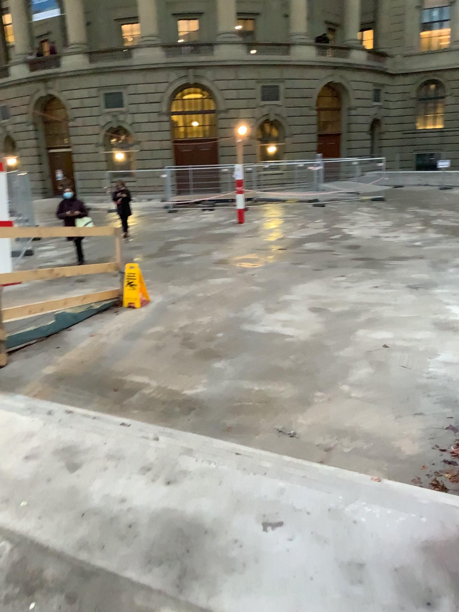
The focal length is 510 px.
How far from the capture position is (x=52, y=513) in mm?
1996

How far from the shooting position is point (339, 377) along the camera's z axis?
193 inches

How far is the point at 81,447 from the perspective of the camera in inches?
97.2

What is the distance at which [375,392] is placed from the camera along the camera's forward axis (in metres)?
4.59

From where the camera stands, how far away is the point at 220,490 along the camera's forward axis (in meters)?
2.08

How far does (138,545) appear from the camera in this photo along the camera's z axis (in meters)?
1.81

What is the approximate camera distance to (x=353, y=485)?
2254mm

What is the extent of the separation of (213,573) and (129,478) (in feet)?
2.22

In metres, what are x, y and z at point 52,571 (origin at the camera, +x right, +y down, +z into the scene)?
(-0.60, 0.92, 1.72)

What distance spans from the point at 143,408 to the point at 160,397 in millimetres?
257

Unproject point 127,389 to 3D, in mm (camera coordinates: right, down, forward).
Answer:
(-977, 868, 4867)

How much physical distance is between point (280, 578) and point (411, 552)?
0.46 meters

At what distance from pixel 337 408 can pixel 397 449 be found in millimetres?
710

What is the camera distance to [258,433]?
4.06m

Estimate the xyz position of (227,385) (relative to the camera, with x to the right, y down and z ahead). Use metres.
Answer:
(-0.01, 0.83, 4.89)

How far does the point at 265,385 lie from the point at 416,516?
2.98 metres

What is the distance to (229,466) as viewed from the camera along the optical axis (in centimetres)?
231
